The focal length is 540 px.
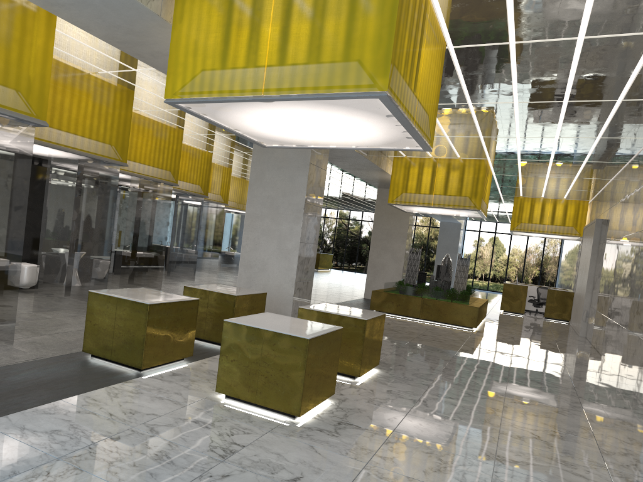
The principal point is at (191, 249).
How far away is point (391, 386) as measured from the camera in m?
9.57

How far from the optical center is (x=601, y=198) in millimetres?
21666

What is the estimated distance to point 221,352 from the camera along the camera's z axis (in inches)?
302

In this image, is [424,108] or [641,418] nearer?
[424,108]

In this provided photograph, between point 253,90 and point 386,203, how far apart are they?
20631 mm

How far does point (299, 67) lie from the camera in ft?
21.4

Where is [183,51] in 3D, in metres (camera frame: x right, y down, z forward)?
(-0.10, -2.75, 7.44)

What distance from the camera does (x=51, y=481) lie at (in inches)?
189

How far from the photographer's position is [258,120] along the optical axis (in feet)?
26.9

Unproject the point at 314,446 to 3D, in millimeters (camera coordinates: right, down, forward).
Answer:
(1458, 2343, 6357)

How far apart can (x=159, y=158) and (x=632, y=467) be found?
48.0 feet

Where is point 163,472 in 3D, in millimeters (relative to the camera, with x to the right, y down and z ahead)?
(-278, 2179, 5216)

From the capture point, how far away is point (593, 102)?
10.9 metres

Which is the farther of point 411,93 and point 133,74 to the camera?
point 133,74

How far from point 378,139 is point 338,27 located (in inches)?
107

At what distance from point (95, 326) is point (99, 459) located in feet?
12.4

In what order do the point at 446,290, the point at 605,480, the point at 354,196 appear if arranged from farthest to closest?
the point at 354,196 > the point at 446,290 > the point at 605,480

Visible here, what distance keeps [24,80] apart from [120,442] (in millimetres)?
6034

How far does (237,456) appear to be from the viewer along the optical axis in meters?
5.80

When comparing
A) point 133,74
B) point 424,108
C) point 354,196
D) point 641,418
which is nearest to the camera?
point 424,108

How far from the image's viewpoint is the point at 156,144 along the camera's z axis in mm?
18167

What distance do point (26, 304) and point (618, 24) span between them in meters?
12.7
